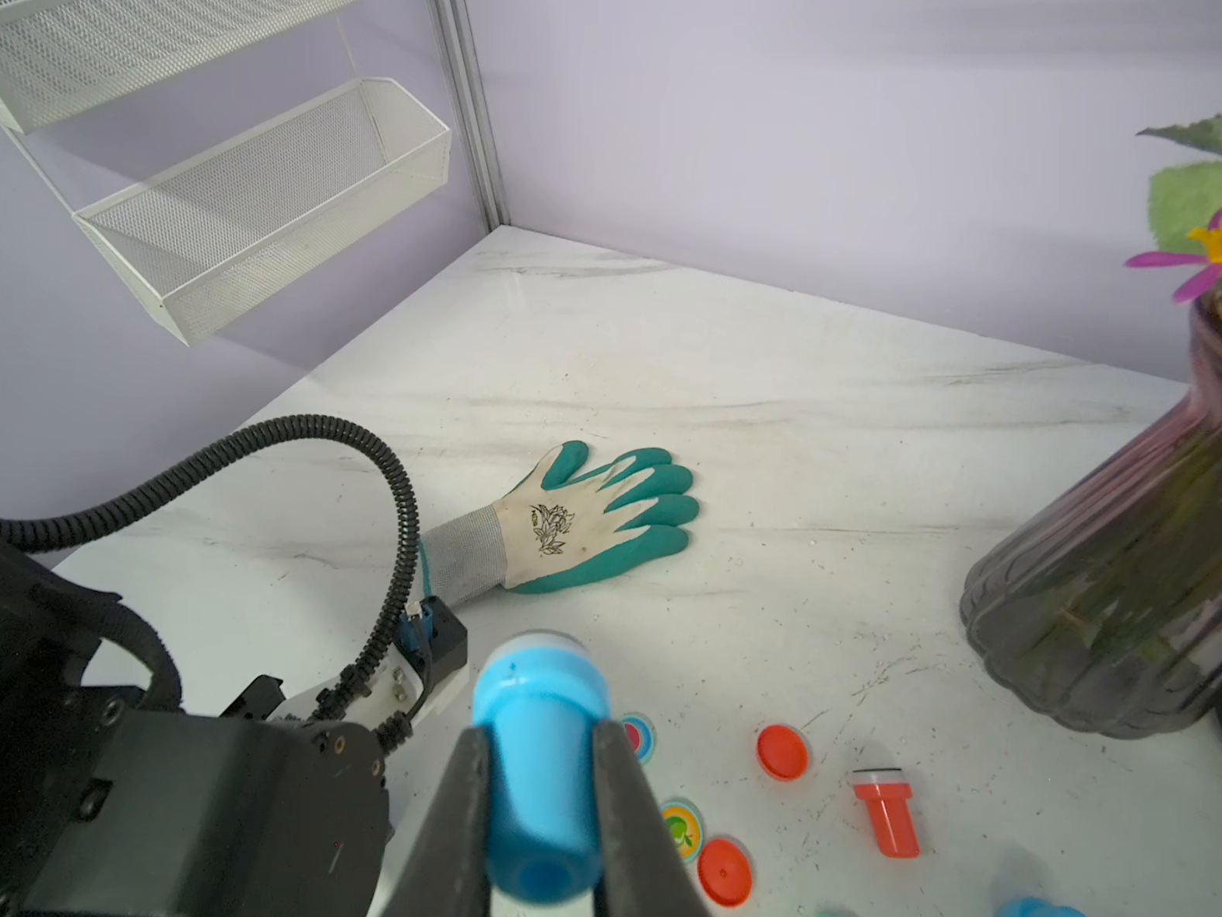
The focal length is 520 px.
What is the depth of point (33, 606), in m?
0.140
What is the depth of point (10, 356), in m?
0.473
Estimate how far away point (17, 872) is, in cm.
11.5
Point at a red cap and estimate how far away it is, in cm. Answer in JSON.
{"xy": [782, 747], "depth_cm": 30.1}
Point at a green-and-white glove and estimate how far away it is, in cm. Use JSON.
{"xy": [570, 530], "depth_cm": 41.4}
